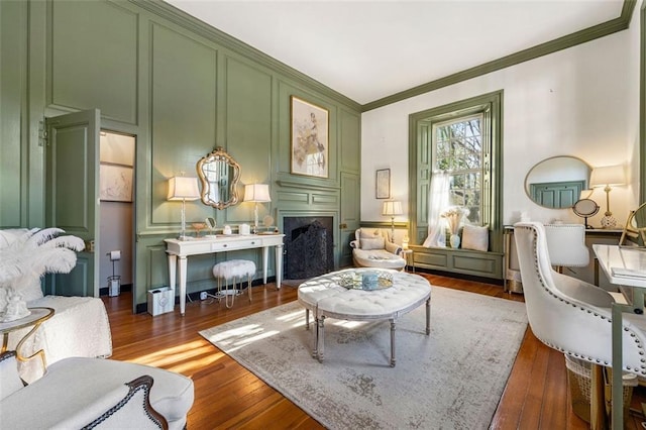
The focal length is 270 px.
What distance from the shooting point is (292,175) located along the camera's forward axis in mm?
4730

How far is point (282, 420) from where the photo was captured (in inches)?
58.6

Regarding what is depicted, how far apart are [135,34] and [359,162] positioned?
4.37 metres

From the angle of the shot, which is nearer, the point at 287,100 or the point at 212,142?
the point at 212,142

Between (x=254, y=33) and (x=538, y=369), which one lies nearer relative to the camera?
(x=538, y=369)

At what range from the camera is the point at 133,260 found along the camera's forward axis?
306 cm

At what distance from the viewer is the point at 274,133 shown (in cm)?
444

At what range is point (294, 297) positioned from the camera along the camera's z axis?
3654 mm

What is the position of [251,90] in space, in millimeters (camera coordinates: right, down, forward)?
(-1081, -1893, 4133)

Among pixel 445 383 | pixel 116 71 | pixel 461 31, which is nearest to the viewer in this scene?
pixel 445 383

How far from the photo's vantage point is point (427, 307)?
2.47m

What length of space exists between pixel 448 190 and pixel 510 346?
3.22m

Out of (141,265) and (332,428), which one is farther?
(141,265)

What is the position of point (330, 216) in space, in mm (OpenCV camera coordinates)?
(151, 30, 5438)

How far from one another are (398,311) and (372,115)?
4.98 metres

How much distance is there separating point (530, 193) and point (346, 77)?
352 cm

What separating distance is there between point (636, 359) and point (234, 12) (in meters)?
4.42

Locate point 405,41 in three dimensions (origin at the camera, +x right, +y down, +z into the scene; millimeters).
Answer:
(1154, -2429, 3818)

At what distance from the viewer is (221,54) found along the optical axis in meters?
3.77

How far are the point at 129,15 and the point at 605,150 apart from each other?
19.6 feet

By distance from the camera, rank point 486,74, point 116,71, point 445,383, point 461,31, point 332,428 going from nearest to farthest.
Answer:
point 332,428
point 445,383
point 116,71
point 461,31
point 486,74

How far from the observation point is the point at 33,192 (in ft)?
8.01

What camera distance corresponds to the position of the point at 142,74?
309 cm
